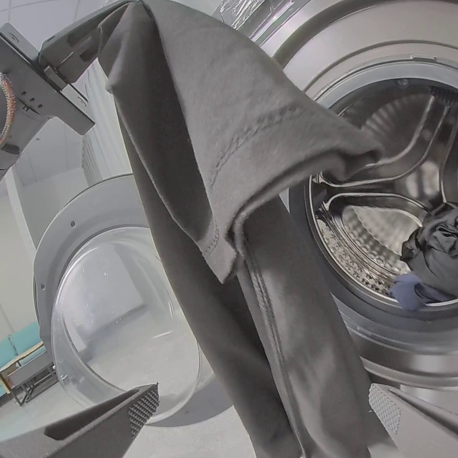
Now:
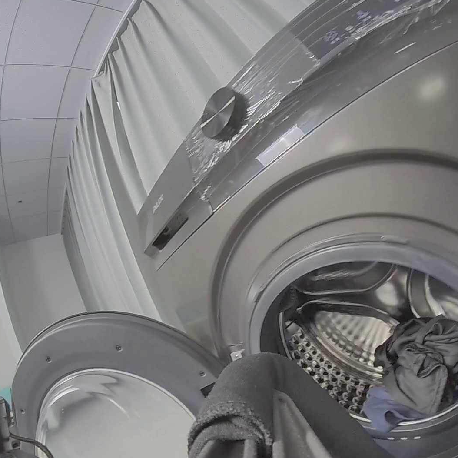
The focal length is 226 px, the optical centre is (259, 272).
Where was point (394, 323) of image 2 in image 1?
[425, 215]
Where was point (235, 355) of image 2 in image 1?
hidden
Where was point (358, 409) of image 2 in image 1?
[382, 295]
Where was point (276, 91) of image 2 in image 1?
out of view
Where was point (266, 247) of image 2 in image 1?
[299, 84]
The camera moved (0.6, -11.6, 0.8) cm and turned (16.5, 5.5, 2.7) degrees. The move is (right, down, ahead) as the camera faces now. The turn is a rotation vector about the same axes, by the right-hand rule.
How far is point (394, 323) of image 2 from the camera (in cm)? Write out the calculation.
Match in image 1: (425, 215)
Lens distortion: too large to triangulate
Depth by eye ≈ 42.5 cm
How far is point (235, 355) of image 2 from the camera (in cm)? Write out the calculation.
Match in image 1: hidden, so can't triangulate
Depth by eye ≈ 33.9 cm
